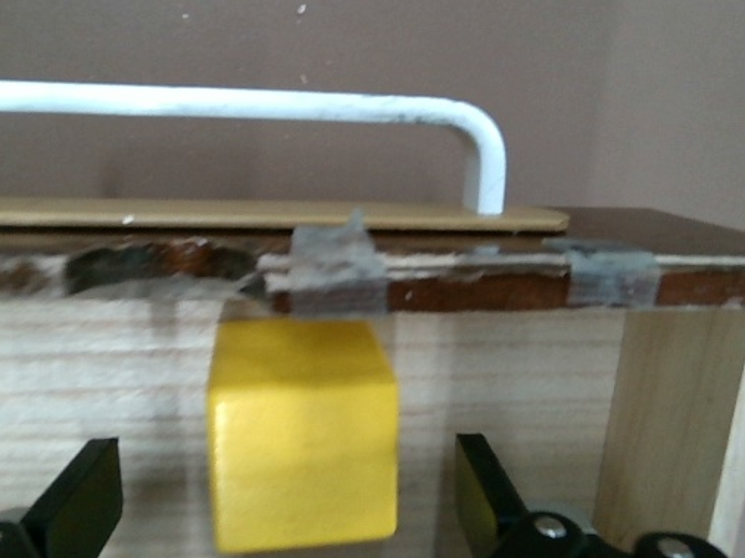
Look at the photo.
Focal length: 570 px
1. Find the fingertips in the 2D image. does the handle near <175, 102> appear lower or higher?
higher
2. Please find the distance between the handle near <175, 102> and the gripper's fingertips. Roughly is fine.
approximately 4 in
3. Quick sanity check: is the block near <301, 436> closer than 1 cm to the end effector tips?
no
